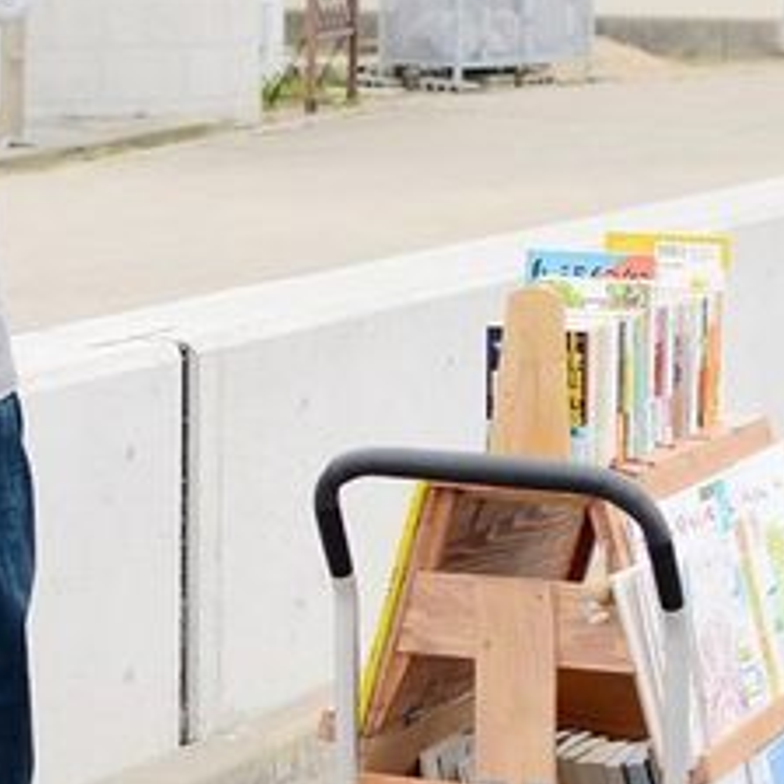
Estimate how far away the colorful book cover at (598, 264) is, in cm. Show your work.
Edges: (526, 264), (655, 264)
Actual size: about 18.3 cm
Apparent size = 655 - 526 = 129 px
Focal length: about 3760 px
Distance from the camera = focal length * actual size / apparent size = 3760 * 18.3 / 129 = 533.4 cm
